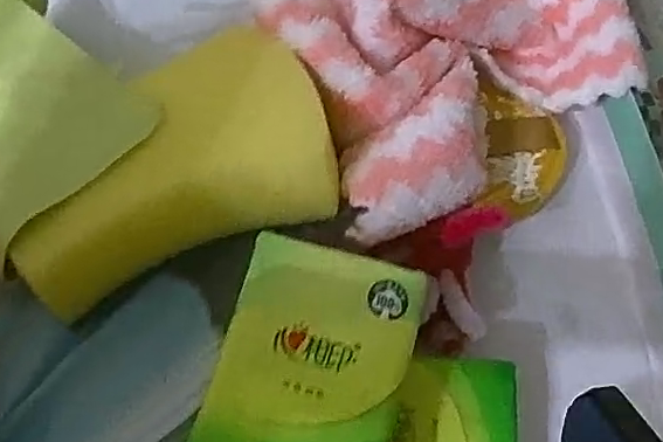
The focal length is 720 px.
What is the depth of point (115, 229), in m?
0.185
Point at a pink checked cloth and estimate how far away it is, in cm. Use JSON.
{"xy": [396, 36], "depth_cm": 21.2}
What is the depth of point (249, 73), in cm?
20.9
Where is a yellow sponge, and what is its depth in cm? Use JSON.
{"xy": [241, 152], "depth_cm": 19.2}
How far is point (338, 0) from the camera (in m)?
0.221
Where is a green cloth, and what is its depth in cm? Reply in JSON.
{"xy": [0, 116], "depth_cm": 23.0}
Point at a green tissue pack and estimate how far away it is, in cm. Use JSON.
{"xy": [299, 406], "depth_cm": 16.4}
